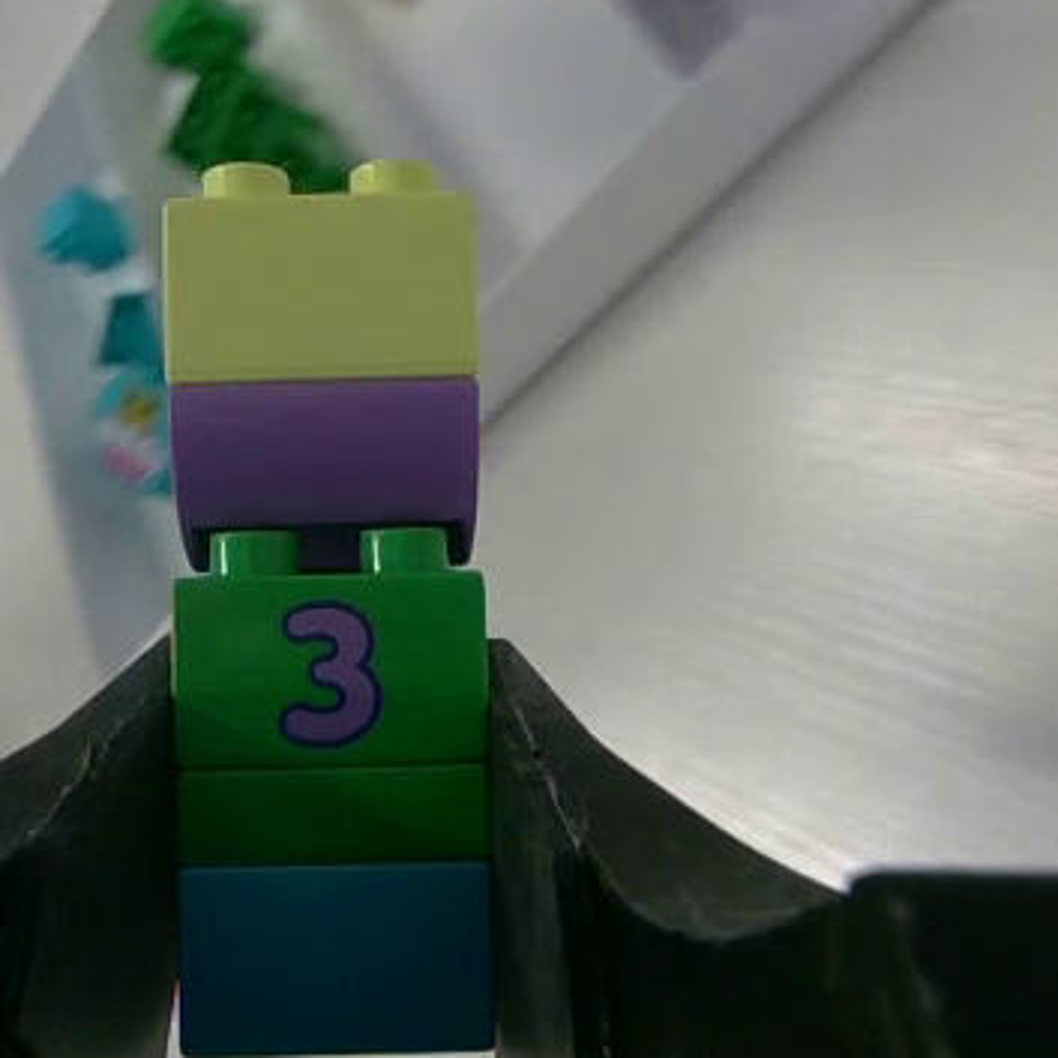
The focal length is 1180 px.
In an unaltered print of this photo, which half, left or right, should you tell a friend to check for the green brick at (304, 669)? left
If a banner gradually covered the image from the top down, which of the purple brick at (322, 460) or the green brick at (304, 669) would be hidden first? the purple brick
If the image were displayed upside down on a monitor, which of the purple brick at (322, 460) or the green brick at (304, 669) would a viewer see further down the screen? the purple brick
